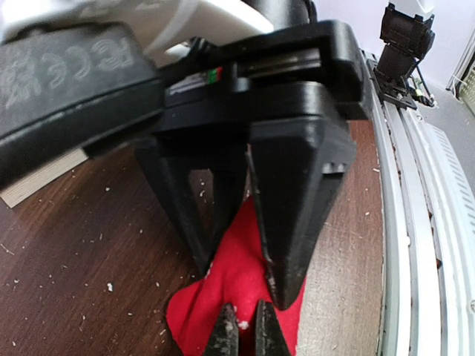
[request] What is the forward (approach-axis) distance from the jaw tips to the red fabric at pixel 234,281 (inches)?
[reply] The red fabric at pixel 234,281: 0.2 inches.
